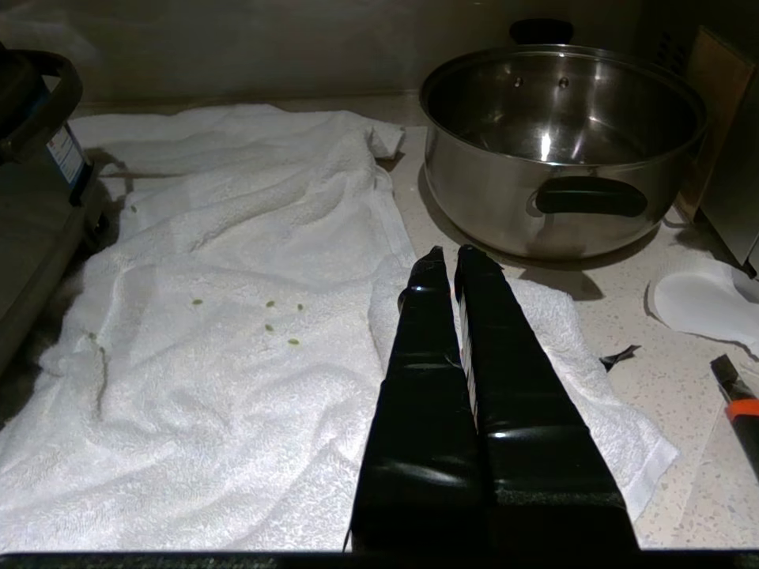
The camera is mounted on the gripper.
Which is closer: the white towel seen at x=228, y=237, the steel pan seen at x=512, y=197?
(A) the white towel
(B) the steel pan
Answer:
B
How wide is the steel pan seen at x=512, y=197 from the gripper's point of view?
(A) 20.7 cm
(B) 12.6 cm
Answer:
A
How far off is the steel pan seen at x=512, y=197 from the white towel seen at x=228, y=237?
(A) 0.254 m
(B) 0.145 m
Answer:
A
